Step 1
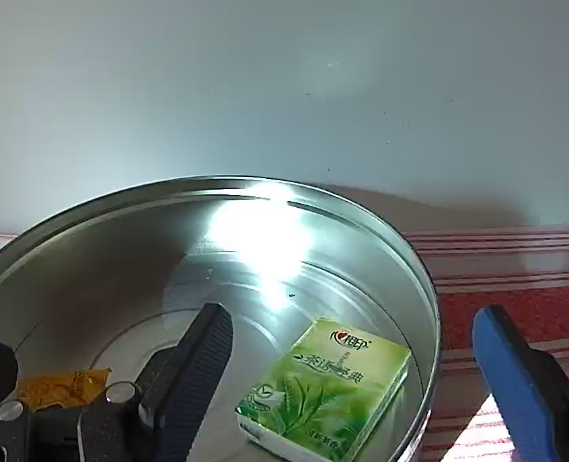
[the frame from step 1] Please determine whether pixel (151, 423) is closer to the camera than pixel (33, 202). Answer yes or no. Yes
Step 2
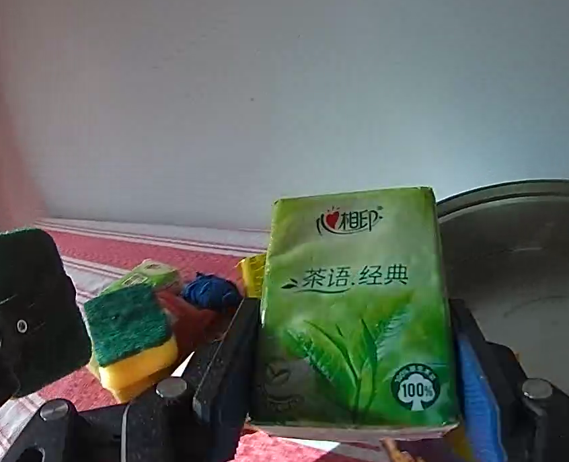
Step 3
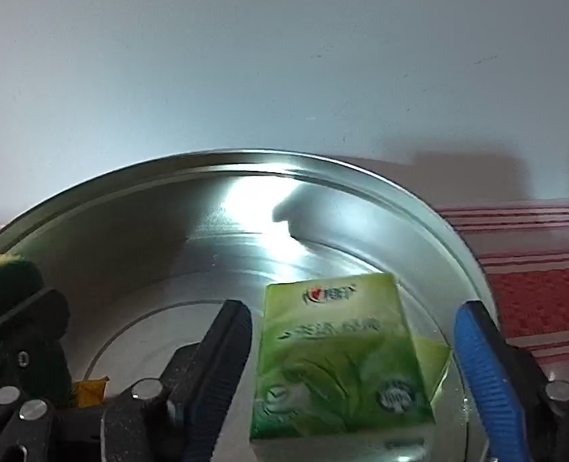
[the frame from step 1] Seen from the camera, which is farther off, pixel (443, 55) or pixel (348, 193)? Pixel (348, 193)
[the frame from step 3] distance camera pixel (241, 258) Around 27.4 cm
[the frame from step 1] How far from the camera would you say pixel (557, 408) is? Around 6.3 cm
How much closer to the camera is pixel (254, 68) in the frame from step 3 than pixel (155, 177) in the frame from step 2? 24.0 cm
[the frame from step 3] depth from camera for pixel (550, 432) Around 6.0 cm
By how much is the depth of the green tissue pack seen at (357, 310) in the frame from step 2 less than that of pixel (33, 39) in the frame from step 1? 20.8 cm
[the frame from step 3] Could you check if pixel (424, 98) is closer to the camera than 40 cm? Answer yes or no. Yes
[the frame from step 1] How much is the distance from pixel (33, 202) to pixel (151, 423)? Around 43.5 cm
